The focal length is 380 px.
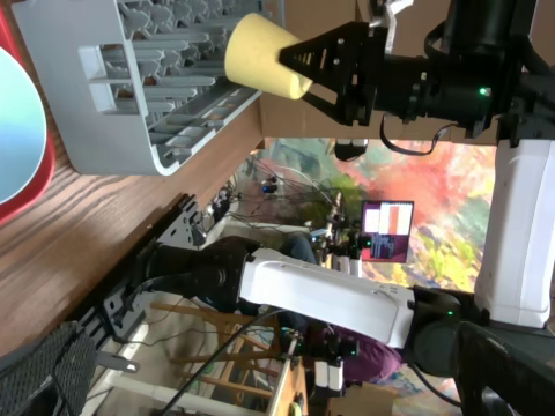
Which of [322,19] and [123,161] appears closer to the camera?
[123,161]

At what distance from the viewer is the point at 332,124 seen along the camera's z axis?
88.3 cm

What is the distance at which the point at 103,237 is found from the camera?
44.5 centimetres

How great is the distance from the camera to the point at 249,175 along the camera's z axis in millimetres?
2684

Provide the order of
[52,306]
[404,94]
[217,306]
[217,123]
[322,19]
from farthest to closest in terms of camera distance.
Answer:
[322,19] > [217,123] > [217,306] > [52,306] > [404,94]

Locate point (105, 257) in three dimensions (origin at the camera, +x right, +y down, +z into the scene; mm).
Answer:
(-208, 60, 450)

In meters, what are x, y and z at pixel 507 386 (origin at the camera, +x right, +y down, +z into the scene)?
(0.045, 0.035, 0.073)

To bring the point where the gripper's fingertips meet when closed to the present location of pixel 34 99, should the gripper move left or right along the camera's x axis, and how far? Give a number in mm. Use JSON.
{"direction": "left", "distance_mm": 188}

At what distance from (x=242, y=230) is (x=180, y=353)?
0.85 m

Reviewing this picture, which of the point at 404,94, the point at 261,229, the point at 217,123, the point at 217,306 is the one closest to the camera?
the point at 404,94

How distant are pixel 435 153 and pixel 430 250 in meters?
0.69

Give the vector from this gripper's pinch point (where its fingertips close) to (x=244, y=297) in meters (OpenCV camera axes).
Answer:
(-0.036, 0.070, 0.340)

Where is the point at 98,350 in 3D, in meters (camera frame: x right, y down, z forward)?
(-0.204, 0.163, 0.422)

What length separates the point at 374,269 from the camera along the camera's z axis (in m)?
2.77

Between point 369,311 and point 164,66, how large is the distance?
0.40 metres

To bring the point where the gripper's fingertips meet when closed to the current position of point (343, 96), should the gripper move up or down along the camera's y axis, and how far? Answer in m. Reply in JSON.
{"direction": "up", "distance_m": 0.142}

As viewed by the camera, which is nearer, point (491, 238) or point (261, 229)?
point (491, 238)

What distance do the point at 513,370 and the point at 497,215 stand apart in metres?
0.34

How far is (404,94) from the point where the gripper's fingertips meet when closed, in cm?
32.1

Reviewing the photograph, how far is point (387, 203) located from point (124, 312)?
209.7cm

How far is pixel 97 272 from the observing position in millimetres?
440

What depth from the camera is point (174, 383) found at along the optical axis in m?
2.20

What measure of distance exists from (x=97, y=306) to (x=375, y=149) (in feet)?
7.30

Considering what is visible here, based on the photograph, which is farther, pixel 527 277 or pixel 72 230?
pixel 72 230

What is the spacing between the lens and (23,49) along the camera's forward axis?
32.4cm

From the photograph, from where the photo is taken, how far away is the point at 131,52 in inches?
12.25

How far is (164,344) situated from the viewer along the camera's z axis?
2.09m
